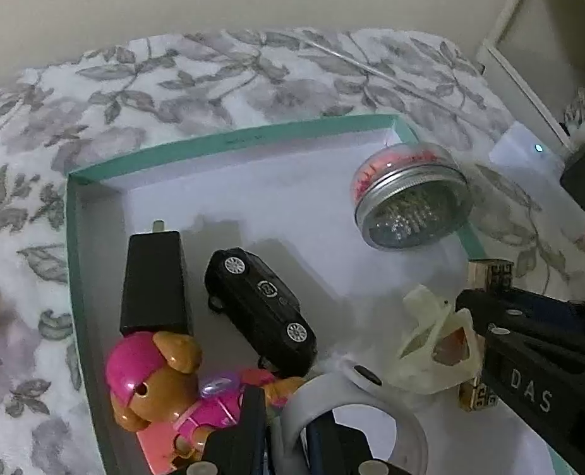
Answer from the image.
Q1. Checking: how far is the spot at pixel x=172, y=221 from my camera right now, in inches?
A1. 9.0 in

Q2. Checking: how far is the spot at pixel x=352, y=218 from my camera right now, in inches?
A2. 9.8 in

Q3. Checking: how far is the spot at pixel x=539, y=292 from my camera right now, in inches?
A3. 9.8 in

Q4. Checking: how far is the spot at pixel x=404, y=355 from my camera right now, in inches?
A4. 7.5 in

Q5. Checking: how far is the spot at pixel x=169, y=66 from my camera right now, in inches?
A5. 12.4 in

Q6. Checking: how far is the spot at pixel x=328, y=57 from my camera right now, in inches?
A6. 13.8 in

